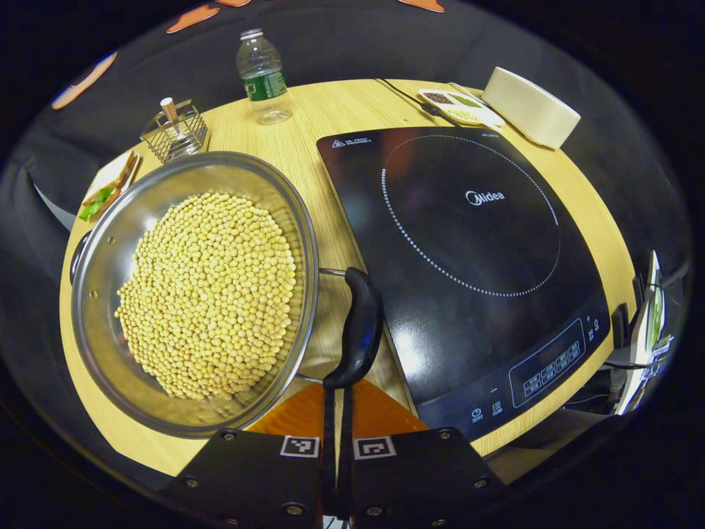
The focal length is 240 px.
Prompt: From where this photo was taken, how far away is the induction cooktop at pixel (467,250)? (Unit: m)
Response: 0.157 m

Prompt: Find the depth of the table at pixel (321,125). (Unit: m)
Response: 0.281 m

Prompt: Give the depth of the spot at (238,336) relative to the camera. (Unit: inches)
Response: 6.3 in

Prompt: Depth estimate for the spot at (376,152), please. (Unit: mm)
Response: 194 mm

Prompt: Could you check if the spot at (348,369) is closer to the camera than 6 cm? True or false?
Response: false

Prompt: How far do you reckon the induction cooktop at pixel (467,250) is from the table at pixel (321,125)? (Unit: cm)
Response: 27.8 cm

